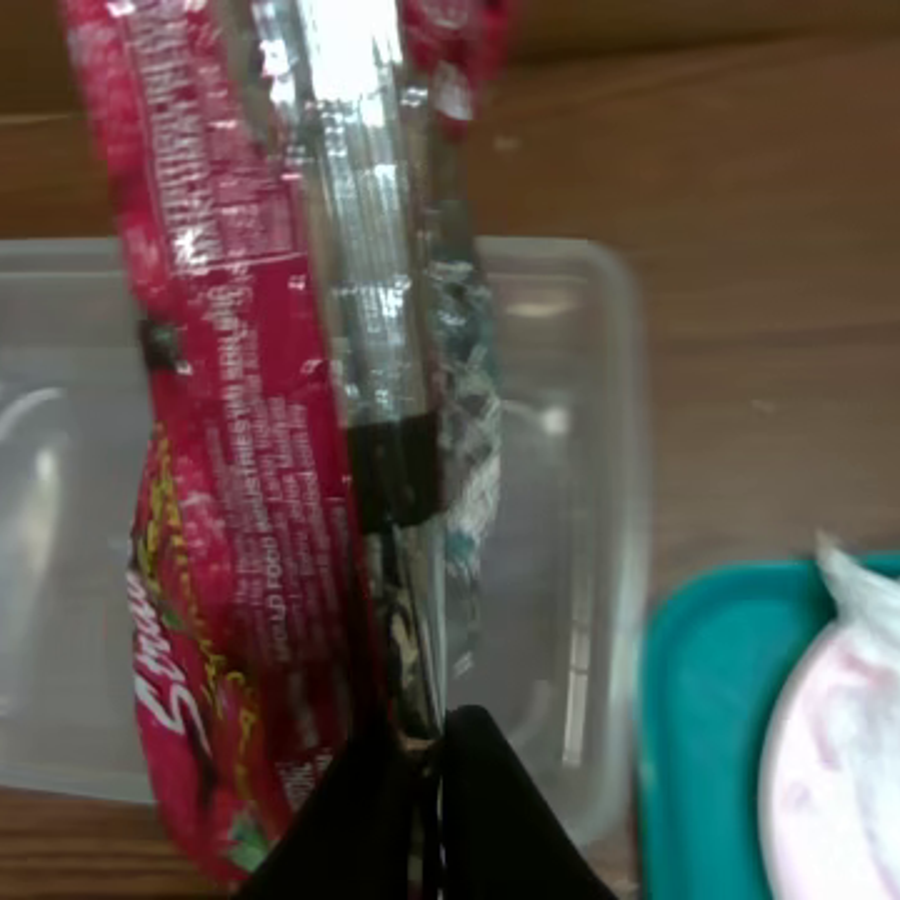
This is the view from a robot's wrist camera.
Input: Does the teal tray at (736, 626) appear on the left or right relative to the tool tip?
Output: Right.
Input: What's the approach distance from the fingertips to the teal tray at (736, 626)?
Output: 7.2 inches.
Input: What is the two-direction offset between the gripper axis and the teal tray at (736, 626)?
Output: 4.7 inches right; 5.0 inches down.
